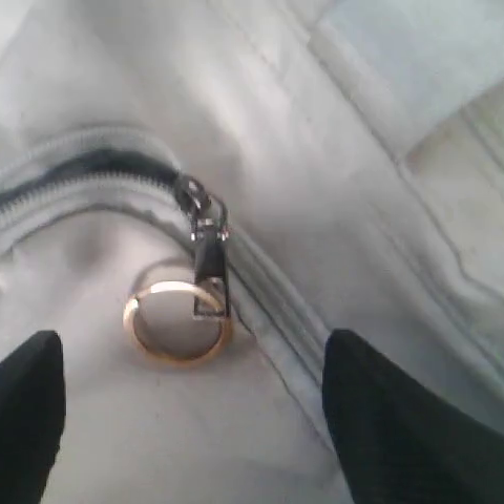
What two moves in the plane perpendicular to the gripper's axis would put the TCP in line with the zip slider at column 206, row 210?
0.4 centimeters to the right and 2.4 centimeters up, then it's aligned.
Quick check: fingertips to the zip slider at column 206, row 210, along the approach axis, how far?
About 4.2 centimeters.
